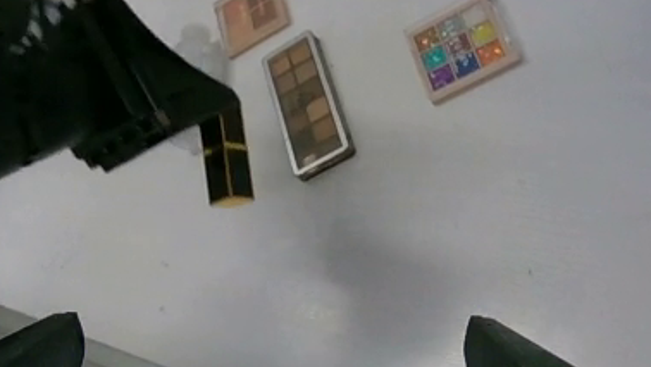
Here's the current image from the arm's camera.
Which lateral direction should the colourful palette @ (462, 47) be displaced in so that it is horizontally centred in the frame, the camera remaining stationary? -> left
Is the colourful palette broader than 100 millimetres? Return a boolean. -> False
